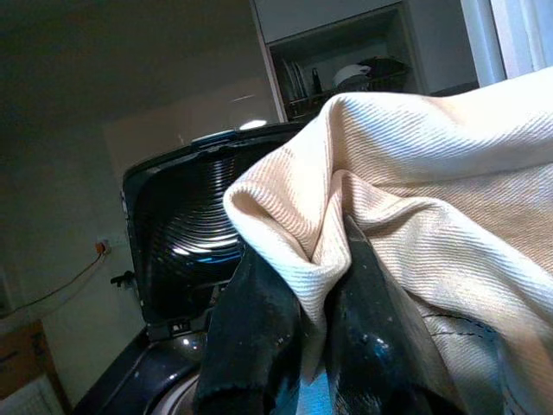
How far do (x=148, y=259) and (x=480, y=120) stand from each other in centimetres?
66.2

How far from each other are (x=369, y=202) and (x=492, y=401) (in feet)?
0.160

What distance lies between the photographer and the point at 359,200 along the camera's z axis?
0.088 m

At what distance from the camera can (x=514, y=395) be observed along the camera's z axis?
6.8 centimetres

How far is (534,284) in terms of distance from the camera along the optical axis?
6.2 centimetres

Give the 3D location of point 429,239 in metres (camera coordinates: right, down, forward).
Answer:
(0.033, 0.008, 0.076)

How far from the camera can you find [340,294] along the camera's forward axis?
63 millimetres

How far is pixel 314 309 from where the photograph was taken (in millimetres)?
64

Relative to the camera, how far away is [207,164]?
64.0cm

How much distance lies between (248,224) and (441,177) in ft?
0.169

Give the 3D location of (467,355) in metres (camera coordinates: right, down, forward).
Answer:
(0.041, 0.032, 0.074)

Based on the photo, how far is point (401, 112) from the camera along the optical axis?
0.076 metres

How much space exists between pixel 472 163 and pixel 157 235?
646 mm

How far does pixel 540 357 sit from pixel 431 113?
1.96 inches

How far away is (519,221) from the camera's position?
0.275ft

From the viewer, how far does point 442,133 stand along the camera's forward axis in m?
0.072

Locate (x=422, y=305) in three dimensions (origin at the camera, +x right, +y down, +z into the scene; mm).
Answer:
(33, 23, 80)

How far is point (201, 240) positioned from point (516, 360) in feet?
2.033
